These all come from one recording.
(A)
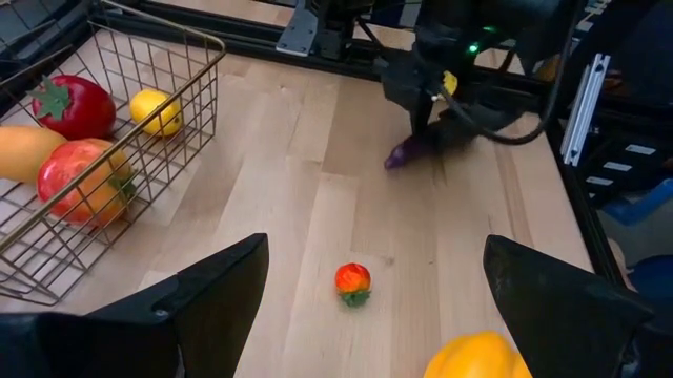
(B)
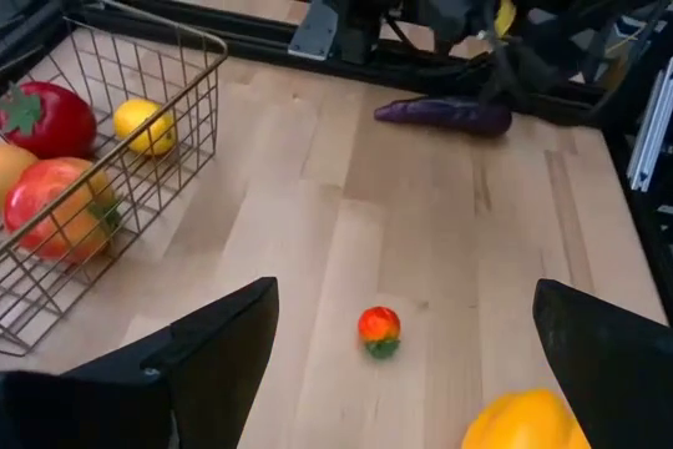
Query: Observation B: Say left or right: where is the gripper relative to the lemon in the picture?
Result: right
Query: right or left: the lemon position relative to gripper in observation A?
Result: left
